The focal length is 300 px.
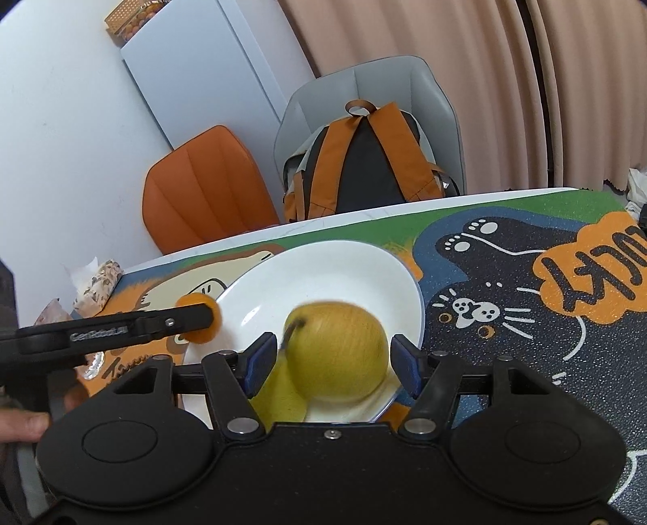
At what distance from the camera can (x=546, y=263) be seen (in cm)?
21.4

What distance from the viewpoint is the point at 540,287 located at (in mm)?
201

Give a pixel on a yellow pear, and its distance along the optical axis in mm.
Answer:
[338,350], 124 mm

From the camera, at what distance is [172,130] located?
3.243ft

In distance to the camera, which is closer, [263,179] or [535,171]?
[263,179]

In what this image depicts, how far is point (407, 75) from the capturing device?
55.9cm

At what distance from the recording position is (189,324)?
0.578ft

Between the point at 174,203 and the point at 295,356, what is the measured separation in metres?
1.059

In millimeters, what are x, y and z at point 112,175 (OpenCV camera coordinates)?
(-780, -322, 823)

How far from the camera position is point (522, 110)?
1024 millimetres

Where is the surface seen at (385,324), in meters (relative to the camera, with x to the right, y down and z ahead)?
(0.040, 0.044, 0.220)

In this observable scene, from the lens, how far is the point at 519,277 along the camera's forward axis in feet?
0.714

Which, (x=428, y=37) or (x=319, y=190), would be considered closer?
(x=319, y=190)

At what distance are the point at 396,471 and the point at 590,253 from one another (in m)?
0.273

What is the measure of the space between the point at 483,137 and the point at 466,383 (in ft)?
4.717

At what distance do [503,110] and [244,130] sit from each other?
1118 mm

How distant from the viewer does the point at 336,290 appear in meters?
0.271

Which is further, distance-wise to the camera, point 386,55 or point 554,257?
point 386,55

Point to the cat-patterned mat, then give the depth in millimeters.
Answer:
(526,343), 175 millimeters
